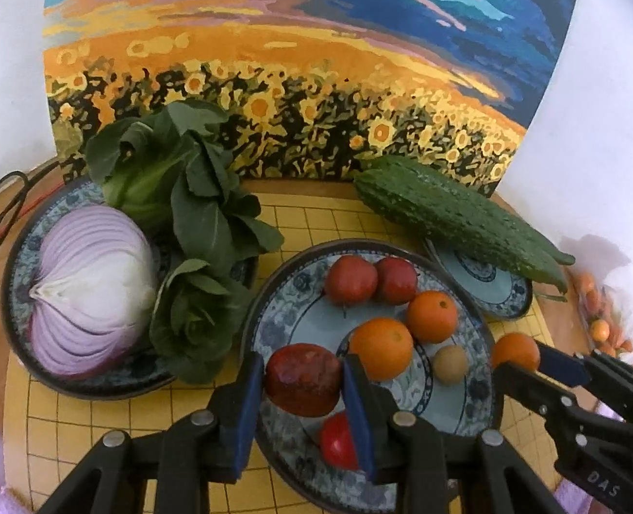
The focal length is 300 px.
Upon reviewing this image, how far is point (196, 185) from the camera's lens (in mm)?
126

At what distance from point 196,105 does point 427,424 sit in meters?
0.193

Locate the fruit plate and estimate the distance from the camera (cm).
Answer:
(474, 420), 15.2 cm

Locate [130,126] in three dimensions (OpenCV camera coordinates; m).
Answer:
(-0.096, -0.072, 0.124)

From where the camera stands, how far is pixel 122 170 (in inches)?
5.17

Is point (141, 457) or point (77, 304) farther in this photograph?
point (77, 304)

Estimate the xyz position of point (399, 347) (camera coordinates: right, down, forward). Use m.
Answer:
(0.043, 0.046, 0.145)

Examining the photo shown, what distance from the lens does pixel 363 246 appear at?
0.203 m

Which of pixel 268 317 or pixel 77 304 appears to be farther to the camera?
pixel 268 317

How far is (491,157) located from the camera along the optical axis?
30.8cm

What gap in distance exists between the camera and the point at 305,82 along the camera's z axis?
0.197m

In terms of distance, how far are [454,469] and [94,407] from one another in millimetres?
163

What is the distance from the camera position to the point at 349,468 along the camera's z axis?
110mm

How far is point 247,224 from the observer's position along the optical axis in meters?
0.163

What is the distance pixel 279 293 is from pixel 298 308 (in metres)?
0.015

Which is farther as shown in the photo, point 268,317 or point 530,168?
point 530,168

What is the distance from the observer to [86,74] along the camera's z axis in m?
0.128

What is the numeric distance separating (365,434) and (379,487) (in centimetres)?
8.5

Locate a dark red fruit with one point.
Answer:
[303, 380]
